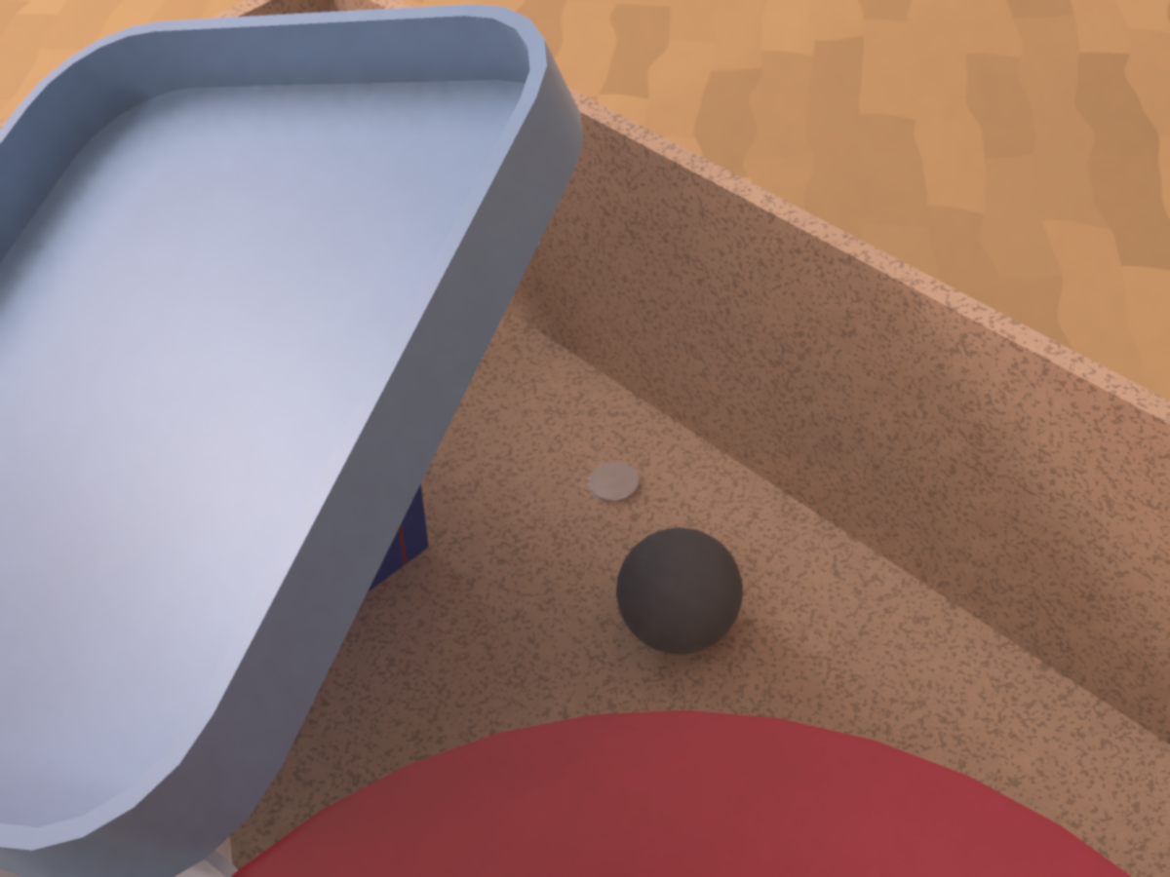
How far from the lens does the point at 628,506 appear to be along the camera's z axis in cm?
53.0

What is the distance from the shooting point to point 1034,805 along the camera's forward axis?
439mm

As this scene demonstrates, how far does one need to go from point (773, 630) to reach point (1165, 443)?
14.8 centimetres

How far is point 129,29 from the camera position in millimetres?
488

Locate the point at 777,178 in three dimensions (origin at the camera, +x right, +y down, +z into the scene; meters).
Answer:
(0.084, -0.113, 0.661)

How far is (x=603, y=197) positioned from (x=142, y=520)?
7.94 inches

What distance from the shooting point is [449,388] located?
36.8 cm

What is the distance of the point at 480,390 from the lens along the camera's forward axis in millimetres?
576

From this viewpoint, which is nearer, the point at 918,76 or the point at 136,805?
the point at 136,805

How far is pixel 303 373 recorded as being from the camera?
1.297 ft

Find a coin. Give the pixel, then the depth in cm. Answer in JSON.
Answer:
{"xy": [613, 482], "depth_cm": 53.6}

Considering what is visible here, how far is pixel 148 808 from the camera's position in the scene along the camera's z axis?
0.30 metres

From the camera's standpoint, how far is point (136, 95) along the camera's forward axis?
0.50m

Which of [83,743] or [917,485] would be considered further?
[917,485]

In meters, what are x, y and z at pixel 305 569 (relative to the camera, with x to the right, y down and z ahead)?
(-0.060, 0.028, 0.328)

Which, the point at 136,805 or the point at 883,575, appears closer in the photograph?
the point at 136,805

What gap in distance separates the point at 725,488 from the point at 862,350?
0.314 feet

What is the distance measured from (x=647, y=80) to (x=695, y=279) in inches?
9.92
